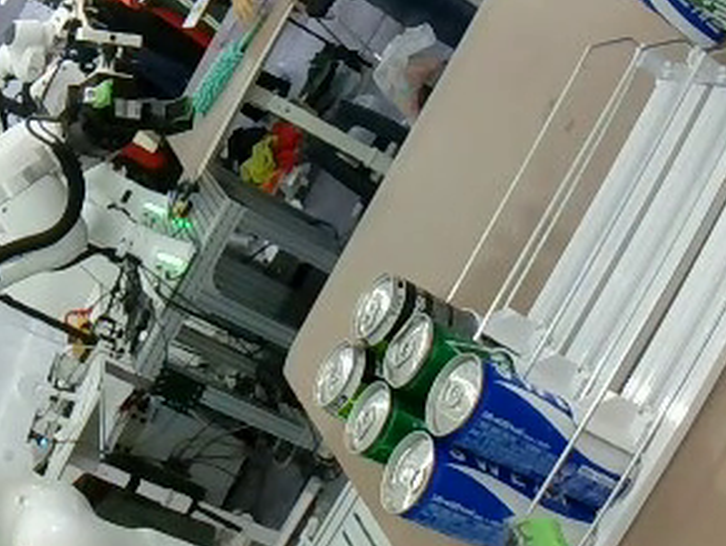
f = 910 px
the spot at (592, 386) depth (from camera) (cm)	62.1
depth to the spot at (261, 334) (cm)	279.3
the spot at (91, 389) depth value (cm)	260.5
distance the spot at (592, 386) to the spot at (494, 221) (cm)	28.1
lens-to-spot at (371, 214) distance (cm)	116.1
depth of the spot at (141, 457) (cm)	309.1
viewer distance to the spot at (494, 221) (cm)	86.9
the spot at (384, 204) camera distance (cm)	113.4
